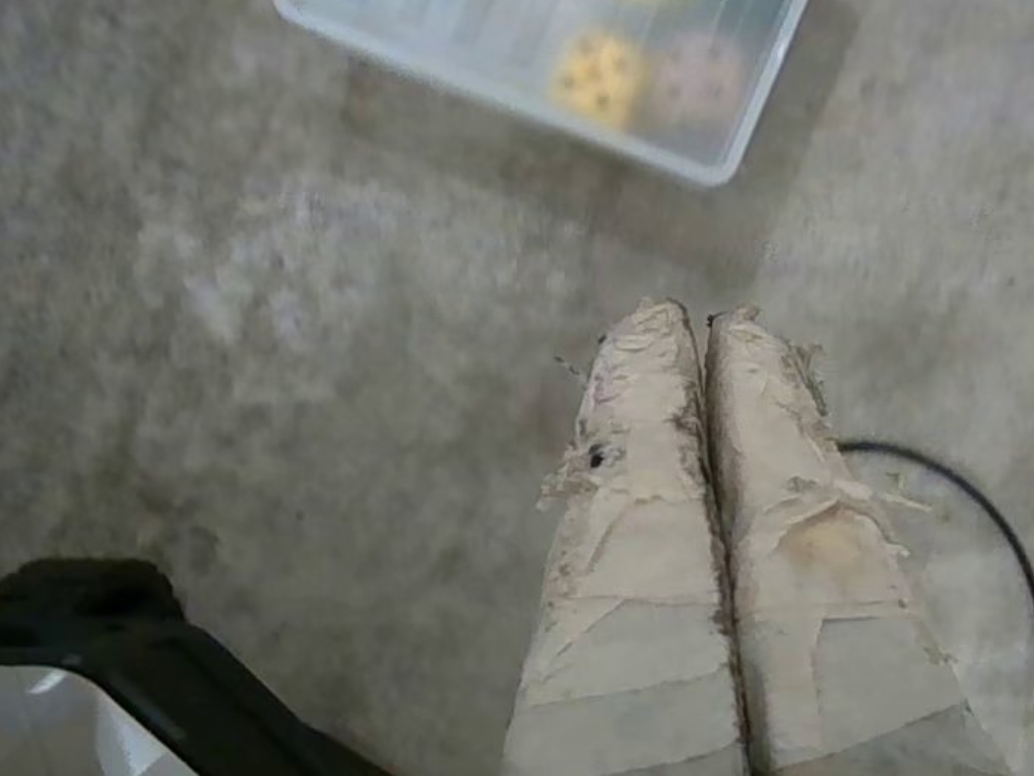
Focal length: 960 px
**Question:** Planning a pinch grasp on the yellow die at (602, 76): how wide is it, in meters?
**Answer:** 0.05 m

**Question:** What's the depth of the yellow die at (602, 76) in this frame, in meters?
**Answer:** 0.52 m

